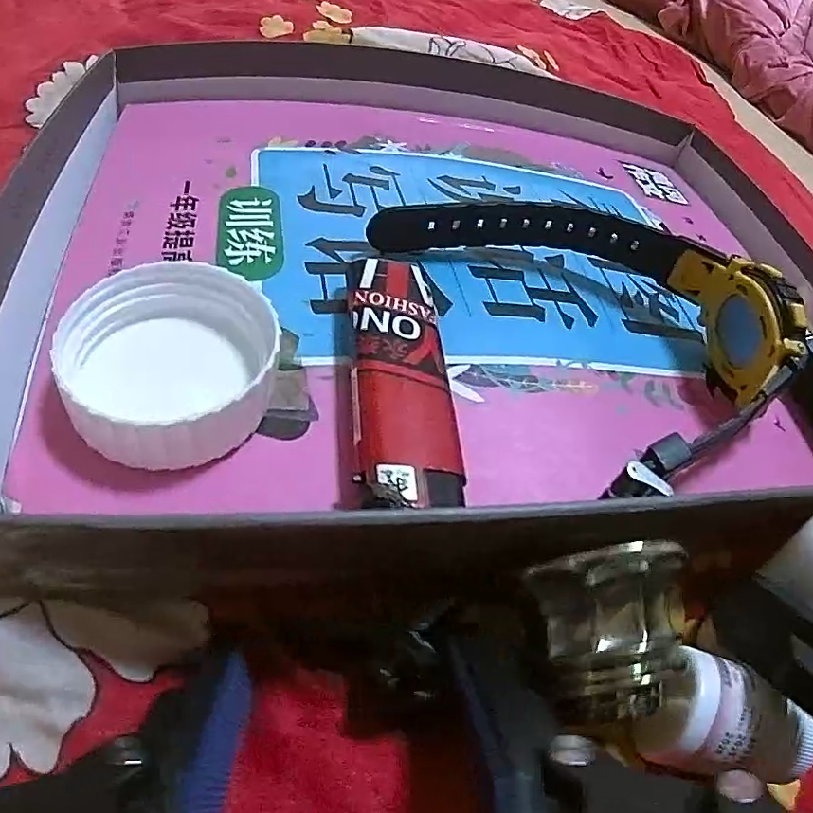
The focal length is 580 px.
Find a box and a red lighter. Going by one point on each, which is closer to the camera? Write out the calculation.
Box: at (263, 548), depth ≈ 9.3 cm
Red lighter: at (406, 406), depth ≈ 12.3 cm
Depths: 9.3 < 12.3
Closer: box
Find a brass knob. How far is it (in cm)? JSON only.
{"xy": [605, 633], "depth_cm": 9.7}
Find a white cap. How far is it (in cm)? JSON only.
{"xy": [169, 377], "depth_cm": 12.6}
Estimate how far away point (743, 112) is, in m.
0.466
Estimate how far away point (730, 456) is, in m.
0.148
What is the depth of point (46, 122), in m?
0.142
